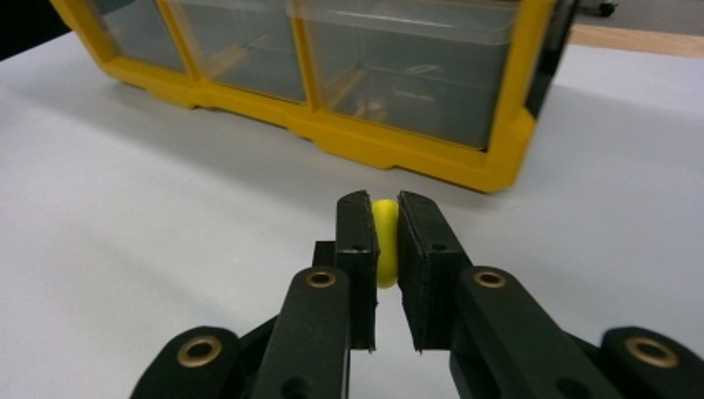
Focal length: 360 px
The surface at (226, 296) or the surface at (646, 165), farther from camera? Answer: surface at (646, 165)
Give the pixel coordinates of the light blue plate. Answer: Light blue plate not visible.
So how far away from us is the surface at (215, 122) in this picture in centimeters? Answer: 29.9
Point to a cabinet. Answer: (349, 75)
